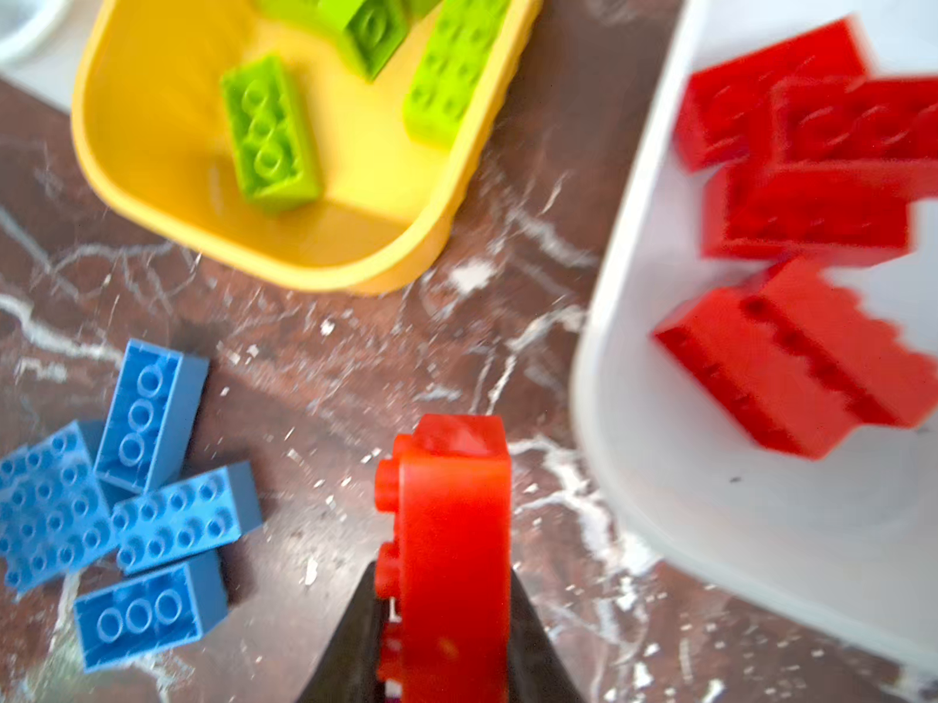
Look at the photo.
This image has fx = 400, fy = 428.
> Which has the lower depth value, the white tub at (865, 543) or the blue lego at (162, 608)?
The white tub is nearer.
> What is the real-world size of the blue lego at (162, 608) at its longest, in cm?
close to 7.1 centimetres
> Which sits further from the lens, the red lego at (443, 484) or the yellow tub at (361, 242)?
I'd go with the yellow tub.
